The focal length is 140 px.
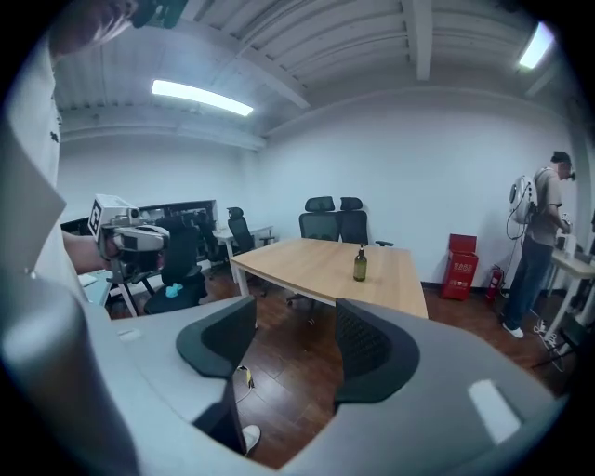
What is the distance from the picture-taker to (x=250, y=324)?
0.252ft

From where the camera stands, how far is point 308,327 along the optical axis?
40.00 inches

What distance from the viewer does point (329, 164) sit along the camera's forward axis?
5.122 feet

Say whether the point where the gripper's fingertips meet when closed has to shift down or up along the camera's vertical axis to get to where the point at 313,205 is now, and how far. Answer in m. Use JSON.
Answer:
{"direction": "up", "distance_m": 0.355}

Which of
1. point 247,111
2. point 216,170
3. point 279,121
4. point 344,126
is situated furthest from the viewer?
point 216,170

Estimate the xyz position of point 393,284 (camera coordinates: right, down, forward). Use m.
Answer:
(0.399, 0.204, 0.504)

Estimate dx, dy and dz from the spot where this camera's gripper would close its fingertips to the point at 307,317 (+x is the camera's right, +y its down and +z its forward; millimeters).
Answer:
(85, 656, 1017)

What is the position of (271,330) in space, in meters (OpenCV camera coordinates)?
(-0.213, 0.762, 1.000)

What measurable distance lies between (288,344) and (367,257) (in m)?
0.82

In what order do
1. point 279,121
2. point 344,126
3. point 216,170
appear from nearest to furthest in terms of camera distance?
point 344,126 < point 279,121 < point 216,170

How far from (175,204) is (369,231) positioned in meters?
2.73

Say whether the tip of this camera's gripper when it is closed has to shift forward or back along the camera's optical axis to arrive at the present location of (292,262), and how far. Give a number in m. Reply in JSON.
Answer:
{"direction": "forward", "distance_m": 0.735}

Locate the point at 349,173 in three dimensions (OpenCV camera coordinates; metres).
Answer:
(0.576, -0.715, 1.461)

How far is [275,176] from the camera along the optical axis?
2065 mm

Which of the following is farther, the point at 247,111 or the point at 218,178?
the point at 218,178

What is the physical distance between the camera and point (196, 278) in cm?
92.7

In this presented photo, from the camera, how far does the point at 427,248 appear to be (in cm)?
114.9

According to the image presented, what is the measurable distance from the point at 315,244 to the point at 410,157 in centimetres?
127.5

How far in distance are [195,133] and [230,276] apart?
2.00 metres

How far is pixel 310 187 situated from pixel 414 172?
3.929 feet

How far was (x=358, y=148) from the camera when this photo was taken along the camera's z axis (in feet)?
4.34

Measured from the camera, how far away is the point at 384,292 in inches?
18.61

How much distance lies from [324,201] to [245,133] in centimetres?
166.1

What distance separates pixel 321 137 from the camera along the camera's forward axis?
1.52 meters

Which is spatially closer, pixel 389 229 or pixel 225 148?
pixel 389 229

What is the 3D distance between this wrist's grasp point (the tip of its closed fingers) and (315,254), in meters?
0.85

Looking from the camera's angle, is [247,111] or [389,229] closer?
[247,111]
